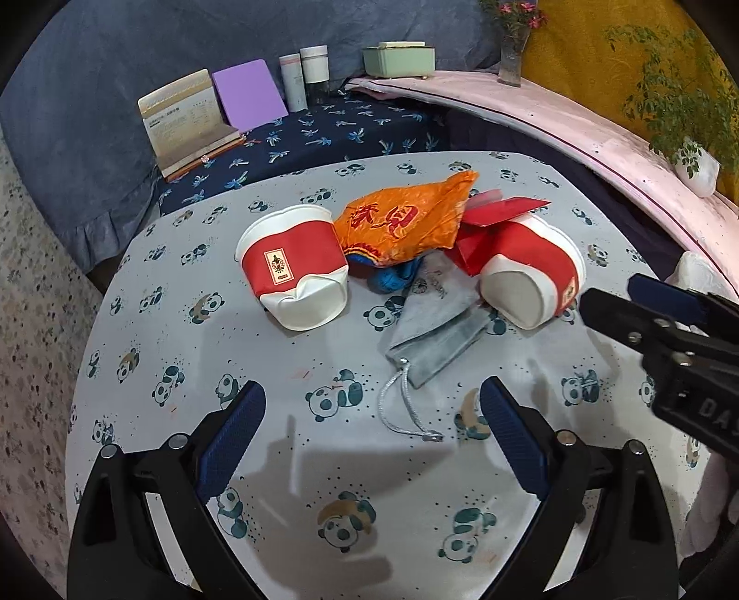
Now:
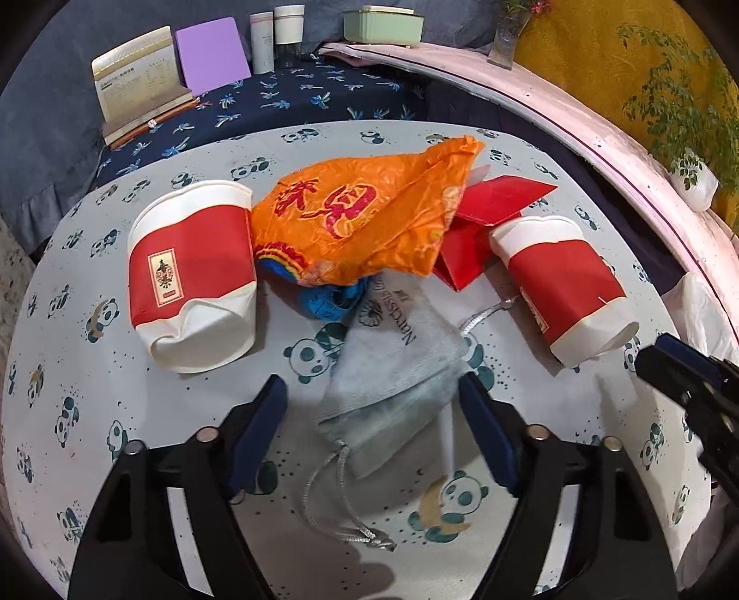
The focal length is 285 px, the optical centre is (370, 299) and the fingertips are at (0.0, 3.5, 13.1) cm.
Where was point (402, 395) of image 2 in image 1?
[442, 330]
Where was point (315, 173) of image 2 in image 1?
[373, 199]
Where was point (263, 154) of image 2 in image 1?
[323, 186]
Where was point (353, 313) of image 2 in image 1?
[408, 288]
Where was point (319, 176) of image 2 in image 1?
[377, 201]
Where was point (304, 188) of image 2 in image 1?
[369, 209]
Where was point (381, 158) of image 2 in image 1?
[417, 186]
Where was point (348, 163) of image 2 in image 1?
[396, 191]
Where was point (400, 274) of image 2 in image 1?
[436, 258]
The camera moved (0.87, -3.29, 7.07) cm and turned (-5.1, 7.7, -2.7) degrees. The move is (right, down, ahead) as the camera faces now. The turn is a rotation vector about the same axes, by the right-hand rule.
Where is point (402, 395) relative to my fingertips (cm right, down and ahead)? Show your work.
In image 1: (442, 330)
Lens distortion: small
Corrected for the turn = (442, 330) rotated by (5.1, -7.7, 2.7) degrees = (401, 306)
Disparity in y = 306 - 395 = -89 px
Pixels from centre = 306 - 299 = 7 px
Depth = (focal length · move down - pixels from centre · move ahead) / disparity = (285 · (-3.29) - 7 · 7.07) / (-89) = (-937.65 - 49.49) / (-89) = -987.14 / (-89) = 11.1 cm
Right of the camera ≈ 1.3 cm
Down from the camera ≈ 3.9 cm
From the fingertips = (right, down, depth) - fingertips = (1.3, 3.9, 11.1) - (0.0, 3.5, 13.1) = (1.3, 0.4, -2.0) cm
Is that point where the fingertips would close? yes
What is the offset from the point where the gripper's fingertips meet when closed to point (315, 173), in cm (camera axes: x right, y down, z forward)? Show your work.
In image 1: (373, 199)
Lens distortion: too large to triangulate
Estimated depth ≈ 14.6 cm
Right of the camera ≈ -3.1 cm
Down from the camera ≈ -7.1 cm
From the fingertips = (right, down, depth) - fingertips = (-3.1, -7.1, 14.6) - (0.0, 3.5, 13.1) = (-3.1, -10.6, 1.5) cm
Is that point where the fingertips would close? no
